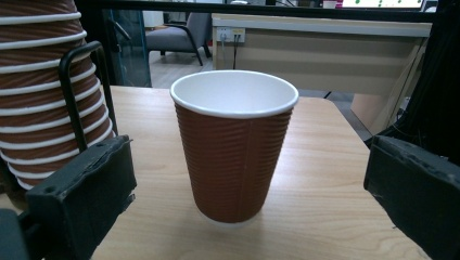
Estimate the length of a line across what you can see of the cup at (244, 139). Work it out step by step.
Actual size ≈ 11.9 cm
Edge pixels: (229, 71), (260, 208)
Size in the image = sqrt((260 - 229)^2 + (208 - 71)^2) = 140 px
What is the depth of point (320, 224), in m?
0.199
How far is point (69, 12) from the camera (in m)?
0.171
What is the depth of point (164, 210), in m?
0.207
